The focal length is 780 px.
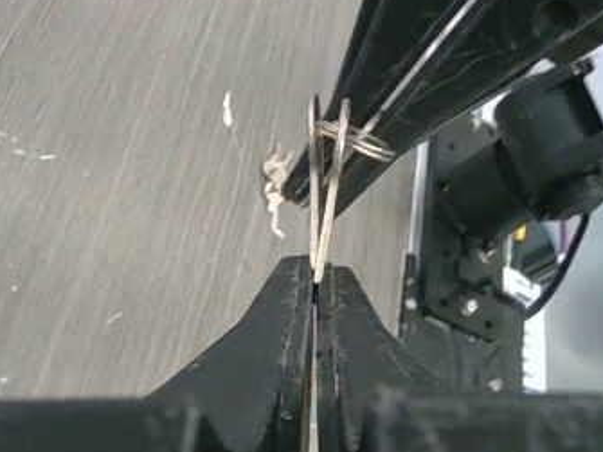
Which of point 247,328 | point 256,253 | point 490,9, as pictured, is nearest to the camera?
point 247,328

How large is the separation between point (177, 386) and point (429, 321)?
45.0 cm

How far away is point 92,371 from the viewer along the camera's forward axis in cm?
38.7

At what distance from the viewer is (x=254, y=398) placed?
3.22 inches

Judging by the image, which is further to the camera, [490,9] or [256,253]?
[256,253]

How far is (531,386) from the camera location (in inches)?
21.59

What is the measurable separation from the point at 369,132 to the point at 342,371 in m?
0.097

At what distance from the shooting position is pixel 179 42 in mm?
511

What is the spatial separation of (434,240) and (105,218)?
23.5cm

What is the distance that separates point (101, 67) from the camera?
469 mm

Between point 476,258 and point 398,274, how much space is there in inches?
2.64

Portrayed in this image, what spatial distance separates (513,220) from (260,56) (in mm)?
213

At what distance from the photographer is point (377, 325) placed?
0.353 ft

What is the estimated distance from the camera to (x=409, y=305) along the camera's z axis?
52.2cm

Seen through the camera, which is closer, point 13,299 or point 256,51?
point 13,299

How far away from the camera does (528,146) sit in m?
0.492

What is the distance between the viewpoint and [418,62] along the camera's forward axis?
0.563 feet

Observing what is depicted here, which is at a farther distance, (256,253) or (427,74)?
(256,253)

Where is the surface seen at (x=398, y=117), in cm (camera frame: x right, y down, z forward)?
(2.2, -2.4, 17.3)

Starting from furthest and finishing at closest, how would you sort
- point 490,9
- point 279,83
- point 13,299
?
point 279,83
point 13,299
point 490,9

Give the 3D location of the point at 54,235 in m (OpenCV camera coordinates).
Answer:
(-0.127, 0.004, 0.407)

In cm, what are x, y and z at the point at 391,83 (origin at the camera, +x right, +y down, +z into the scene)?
(2.0, -3.2, 17.2)
